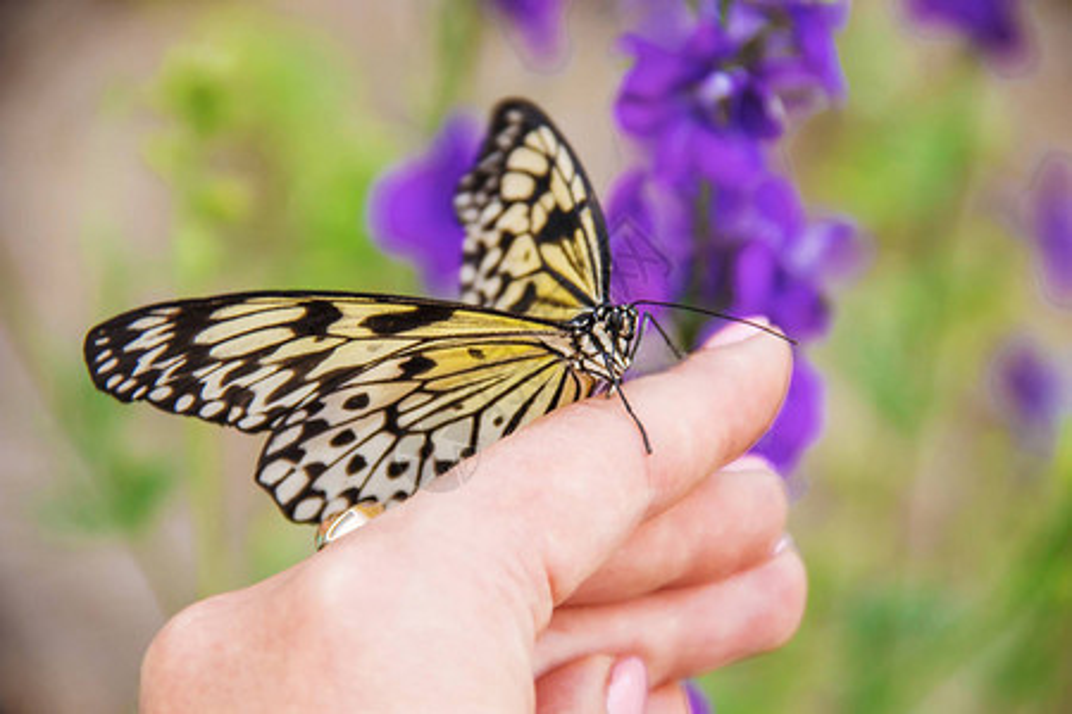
I'd like the real length of the purple flower at 427,205, please. 33 mm
